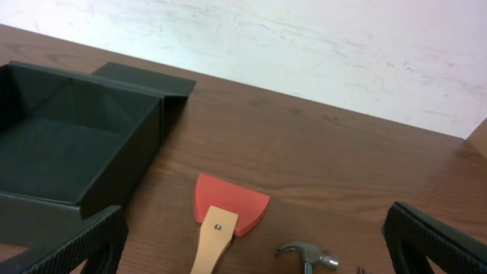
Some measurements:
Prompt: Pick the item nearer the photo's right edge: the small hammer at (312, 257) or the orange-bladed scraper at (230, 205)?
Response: The small hammer.

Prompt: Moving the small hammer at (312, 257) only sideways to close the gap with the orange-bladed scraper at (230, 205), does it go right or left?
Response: Left.

